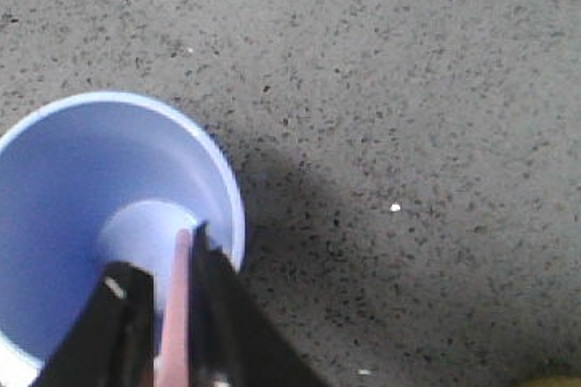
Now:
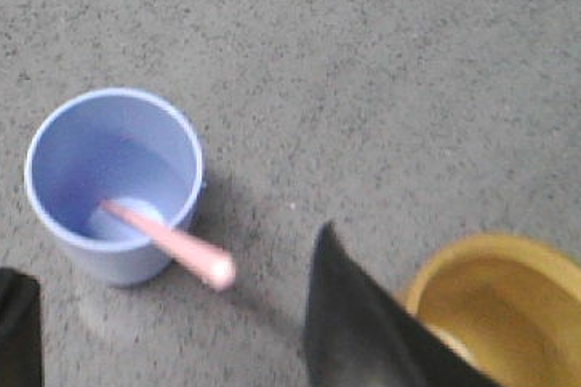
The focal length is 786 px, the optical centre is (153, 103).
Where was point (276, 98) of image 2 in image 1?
[370, 38]
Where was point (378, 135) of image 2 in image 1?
[528, 91]
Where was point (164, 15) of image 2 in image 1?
out of view
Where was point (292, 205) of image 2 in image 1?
[393, 204]
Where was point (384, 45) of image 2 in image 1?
out of view
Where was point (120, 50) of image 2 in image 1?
out of view
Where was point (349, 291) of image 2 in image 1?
on the gripper
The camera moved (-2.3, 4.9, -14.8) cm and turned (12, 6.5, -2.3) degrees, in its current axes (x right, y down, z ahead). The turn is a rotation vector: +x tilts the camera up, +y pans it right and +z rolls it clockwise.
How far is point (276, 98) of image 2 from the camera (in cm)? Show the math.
Match in image 1: (370, 38)
Lens distortion: small
With the camera's turn undone = (370, 38) rotated by (-12, -6.5, 2.3) degrees = (276, 210)
Disparity in y = 210 − 98 = 112 px
Pixels from centre = 210 − 103 = 107 px
Depth = (focal length × move down − pixels from centre × move ahead) / disparity = (786 × 4.9 − 107 × (-14.8)) / 112 = (3851.4 − (-1583.6)) / 112 = 5435 / 112 = 48.5 cm
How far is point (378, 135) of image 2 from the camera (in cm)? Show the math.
Match in image 1: (528, 91)
Lens distortion: small
With the camera's turn undone = (528, 91) rotated by (-12, -6.5, 2.3) degrees = (427, 267)
Disparity in y = 267 − 135 = 132 px
Pixels from centre = 267 − 103 = 164 px
Depth = (focal length × move down − pixels from centre × move ahead) / disparity = (786 × 4.9 − 164 × (-14.8)) / 132 = (3851.4 − (-2427.2)) / 132 = 6278.6 / 132 = 47.6 cm
